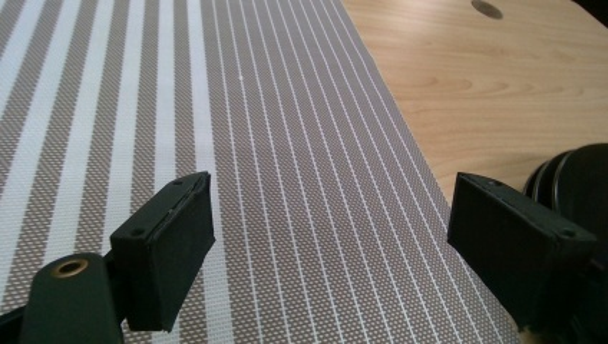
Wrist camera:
Which is at less depth: the point at (580,37) or the point at (46,181)?
(1) the point at (580,37) (2) the point at (46,181)
Answer: 2
If I'm looking through this camera, how far away is the point at (205,278)?
(1) 6 in (2) 12 in (3) 8 in (4) 4 in
Answer: 1
5 in — is the point at (465,184) closer than that to the camera?
(1) No (2) Yes
Answer: 2
Which is farther away in this picture, the point at (352,313) or the point at (296,26)?
(1) the point at (296,26) (2) the point at (352,313)
Answer: 1
What depth would a depth sensor at the camera report for the point at (557,75)?
(1) 7 in (2) 15 in (3) 10 in
Answer: 2
Quick check: how far is the point at (205,278) from the point at (296,26)?
(1) 10 in (2) 24 in (3) 6 in (4) 15 in
Answer: 1
